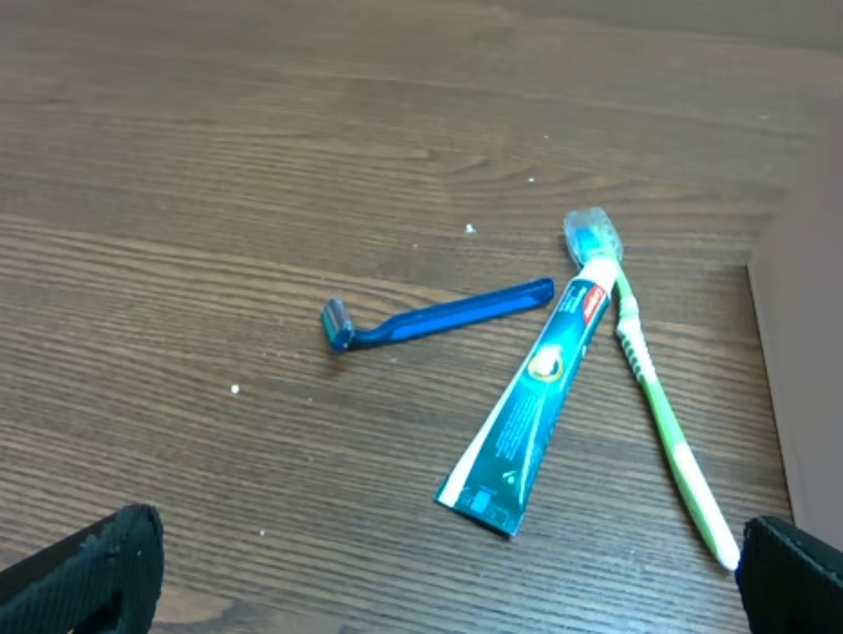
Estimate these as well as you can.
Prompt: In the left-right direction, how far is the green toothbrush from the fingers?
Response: 3 inches to the right.

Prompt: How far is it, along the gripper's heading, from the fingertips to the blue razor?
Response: 7 inches.

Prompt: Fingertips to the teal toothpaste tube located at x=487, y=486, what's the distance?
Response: 5 inches.

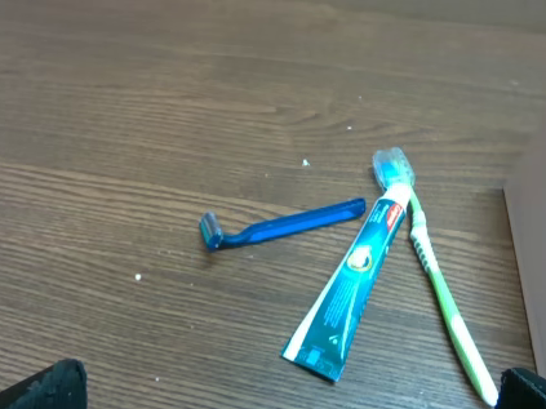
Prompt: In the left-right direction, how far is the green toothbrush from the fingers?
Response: 3 inches to the right.

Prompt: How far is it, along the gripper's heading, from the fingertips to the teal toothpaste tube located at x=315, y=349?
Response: 4 inches.

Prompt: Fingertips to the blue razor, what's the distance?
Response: 7 inches.

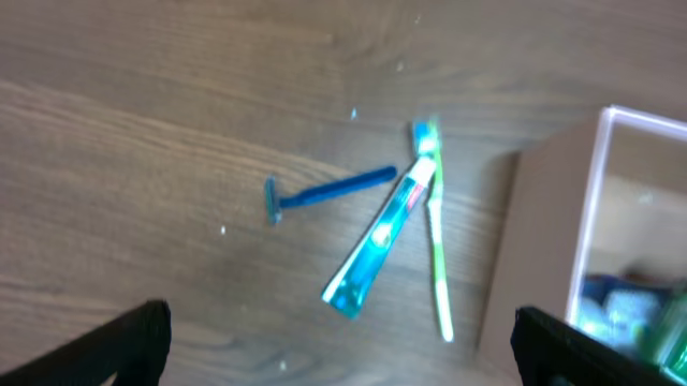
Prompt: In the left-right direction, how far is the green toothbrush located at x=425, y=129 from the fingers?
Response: 3 inches to the right.

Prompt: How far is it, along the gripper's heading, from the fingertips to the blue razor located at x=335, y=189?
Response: 8 inches.

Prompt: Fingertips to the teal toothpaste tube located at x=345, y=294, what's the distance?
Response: 8 inches.

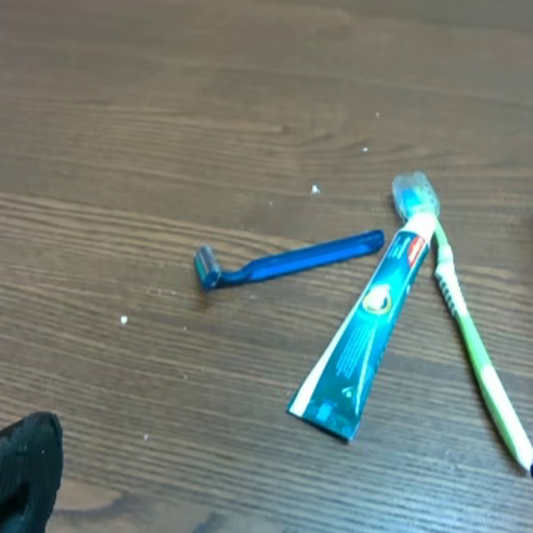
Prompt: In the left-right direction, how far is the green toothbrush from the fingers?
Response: 3 inches to the right.

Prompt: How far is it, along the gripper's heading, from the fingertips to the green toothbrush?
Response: 9 inches.

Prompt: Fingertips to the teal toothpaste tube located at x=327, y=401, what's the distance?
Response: 5 inches.

